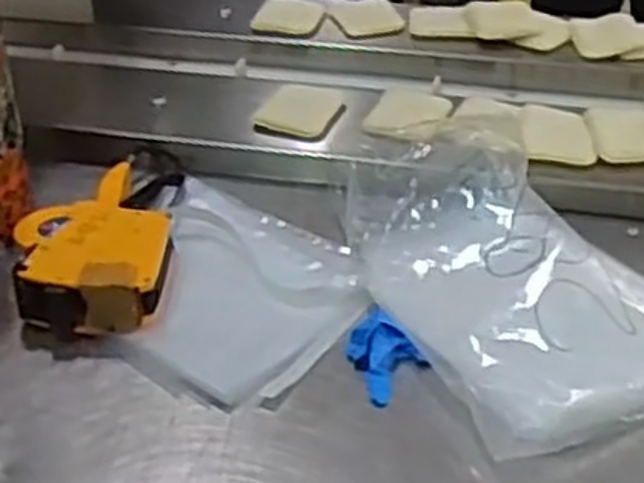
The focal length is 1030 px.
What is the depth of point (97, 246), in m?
0.98
